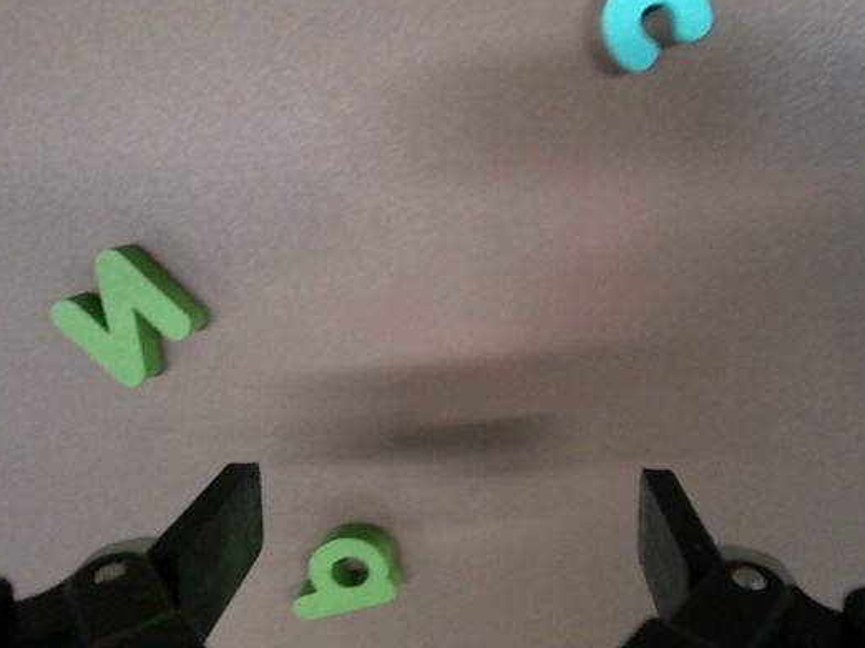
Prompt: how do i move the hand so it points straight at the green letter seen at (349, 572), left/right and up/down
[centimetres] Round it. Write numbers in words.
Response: Three centimetres left, four centimetres down

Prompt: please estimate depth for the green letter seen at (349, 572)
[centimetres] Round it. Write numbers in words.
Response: Twenty centimetres

